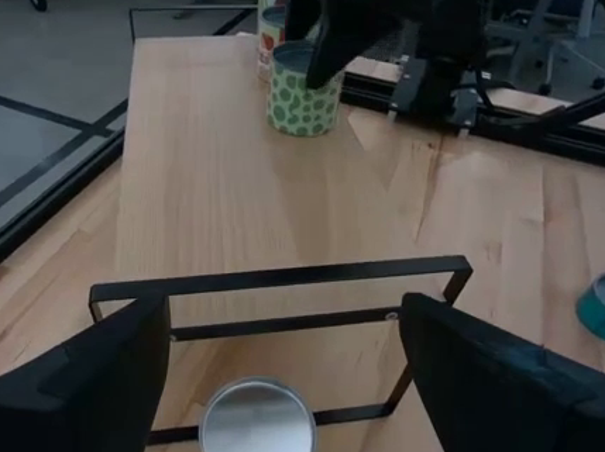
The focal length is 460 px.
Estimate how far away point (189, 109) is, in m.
0.421
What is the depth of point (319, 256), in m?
0.294
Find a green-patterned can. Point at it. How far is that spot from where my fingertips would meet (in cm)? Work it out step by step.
Where the fingertips would meet: at (296, 318), depth: about 11.0 cm
Green-patterned can: at (302, 107), depth: about 38.1 cm
Forward = object depth - fingertip depth = 38.1 - 11.0 = 27.1 cm
Right of the fingertips: about 3.0 cm
Down from the fingertips: about -12.8 cm
Distance = sqrt(forward^2 + right^2 + down^2) = sqrt(27.1^2 + 3.0^2 + (-12.8)^2) = 30.1 cm
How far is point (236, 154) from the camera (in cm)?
37.2
